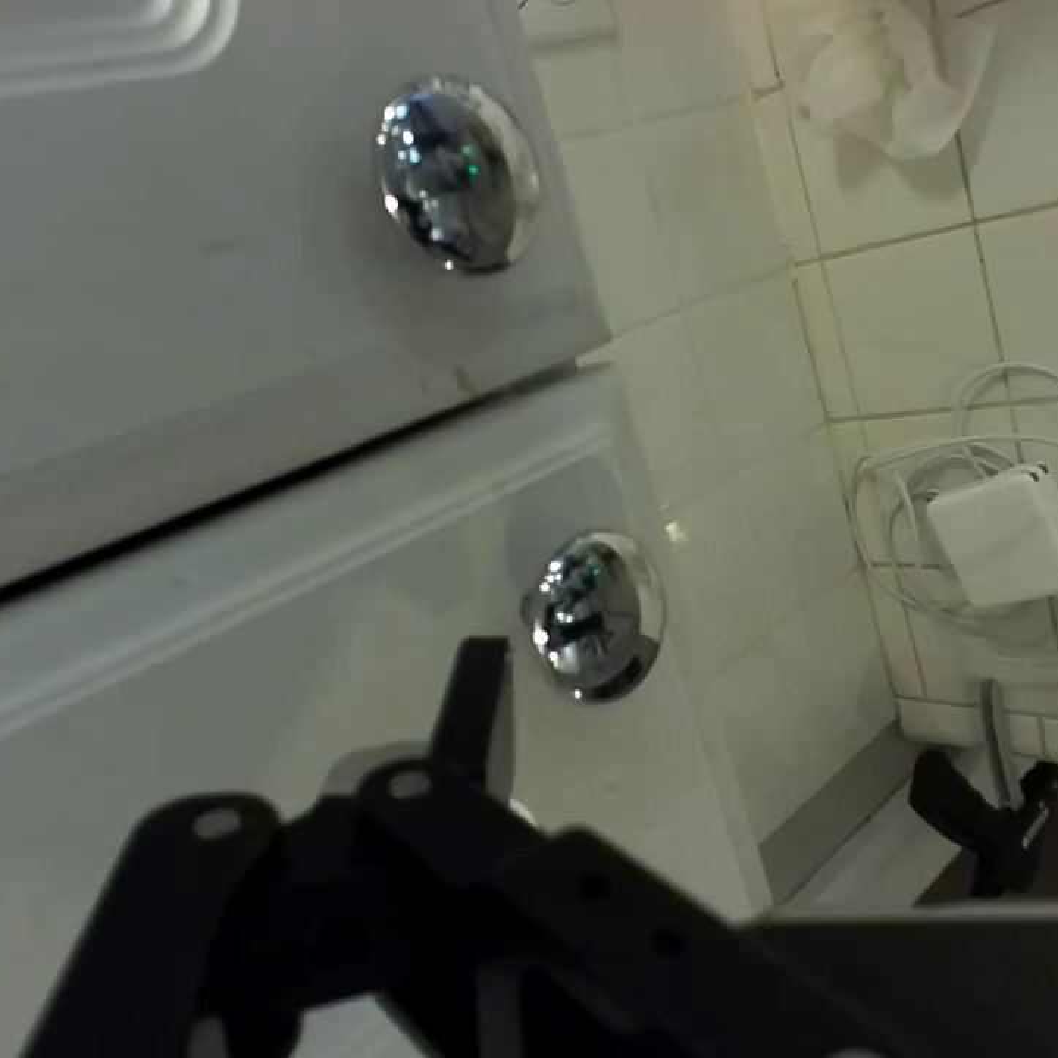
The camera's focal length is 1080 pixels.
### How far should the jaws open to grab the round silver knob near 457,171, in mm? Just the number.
30

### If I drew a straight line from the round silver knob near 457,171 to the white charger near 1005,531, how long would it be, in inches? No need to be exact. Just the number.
22

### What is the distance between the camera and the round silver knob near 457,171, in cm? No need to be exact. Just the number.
17

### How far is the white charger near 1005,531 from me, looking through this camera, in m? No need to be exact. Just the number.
0.66

